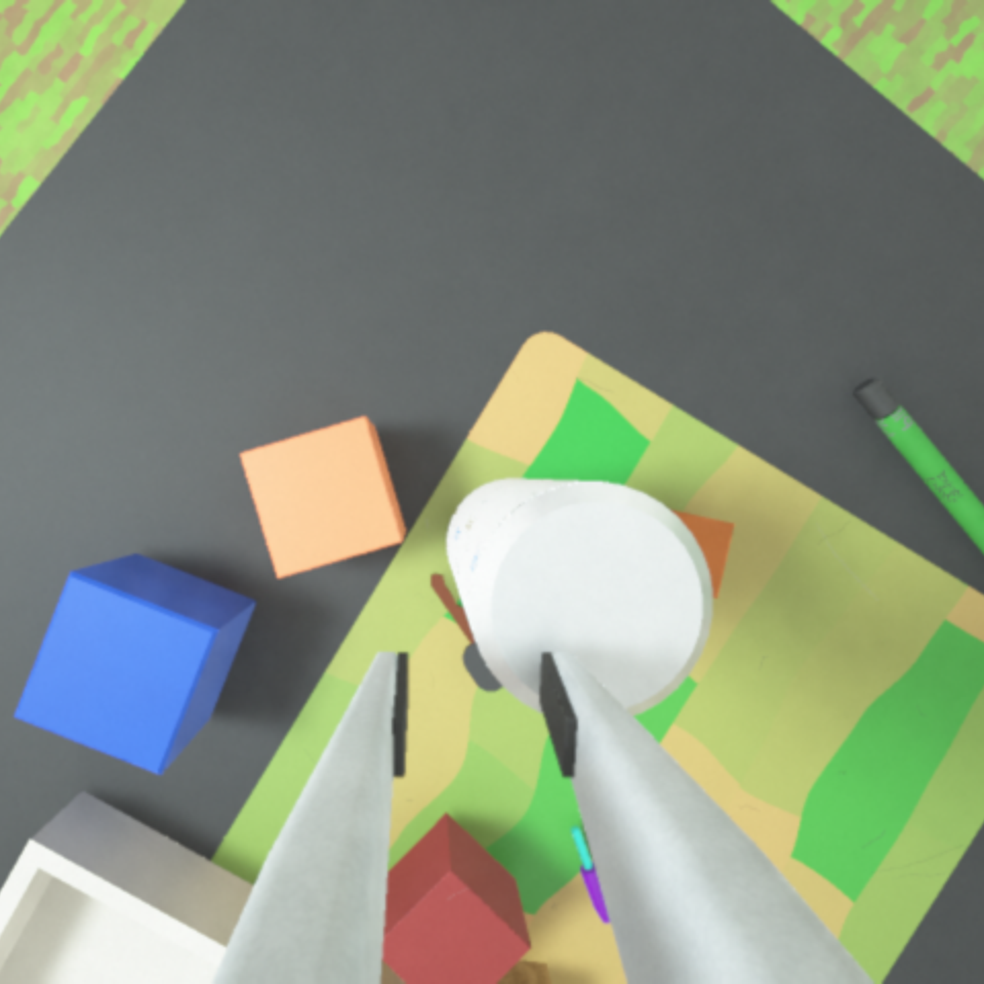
Looking down the gripper's axis, the fingertips are behind the pen by 13 centimeters.
The approach-axis offset between the TCP and the block at column 324, row 497 is 10 centimeters.
Relative to the jaws, the side-to-side position of the can is 2 centimeters right.
Taken left-right from the claw, the block at column 134, row 659 is located 11 centimeters left.
The hand-frame displacement from the fingertips to the plug is 6 centimeters right, 15 centimeters down and 10 centimeters forward.
